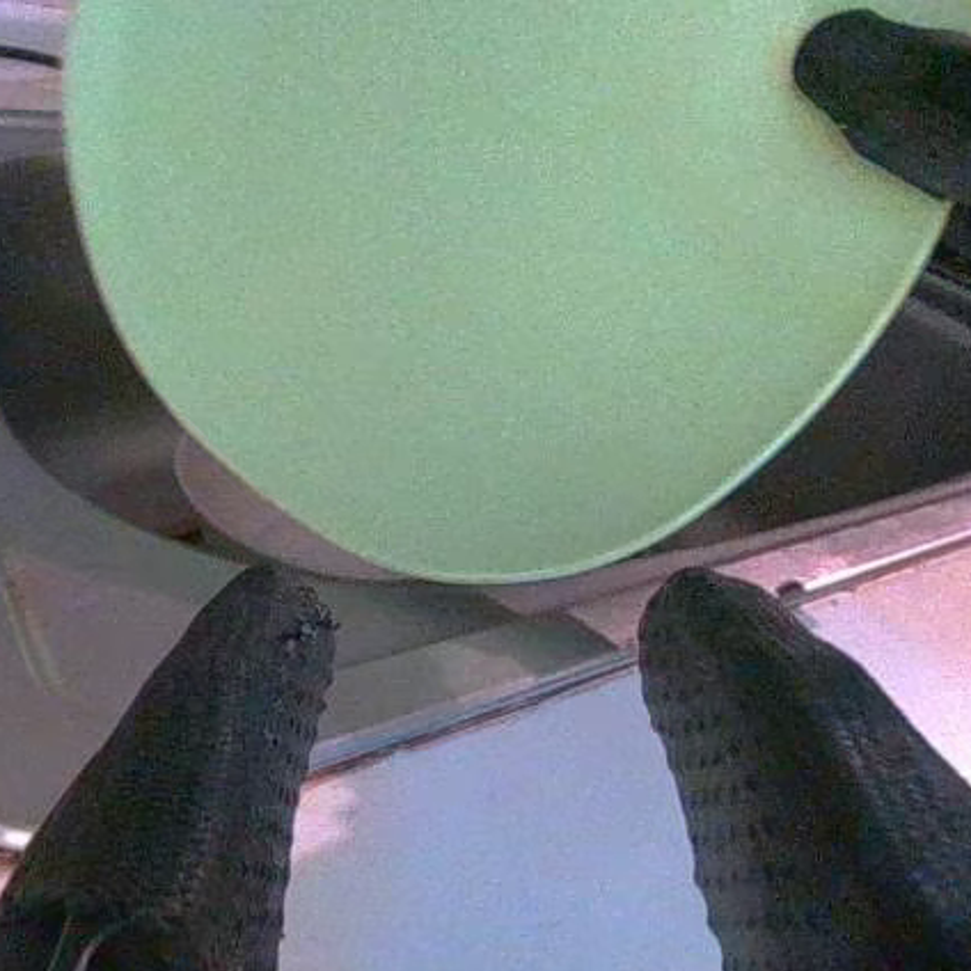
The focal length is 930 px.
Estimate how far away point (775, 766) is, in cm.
7.0
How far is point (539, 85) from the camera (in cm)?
19.9
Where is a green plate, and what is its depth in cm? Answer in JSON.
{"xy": [491, 280], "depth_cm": 20.8}
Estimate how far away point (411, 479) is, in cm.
20.8
